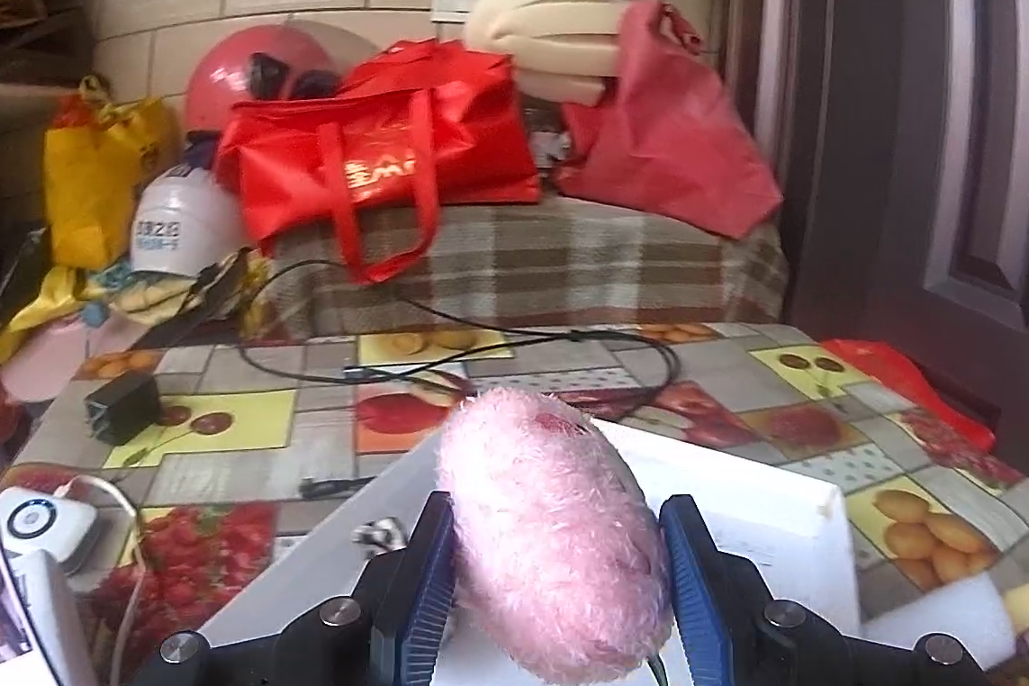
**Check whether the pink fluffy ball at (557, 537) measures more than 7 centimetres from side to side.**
No

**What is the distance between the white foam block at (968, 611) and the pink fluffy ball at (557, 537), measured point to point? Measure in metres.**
About 0.225 metres apart.

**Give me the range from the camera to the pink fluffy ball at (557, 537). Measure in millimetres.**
The pink fluffy ball at (557, 537) sits about 100 millimetres away.

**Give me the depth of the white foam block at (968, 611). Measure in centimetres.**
Depth: 18.8 centimetres.

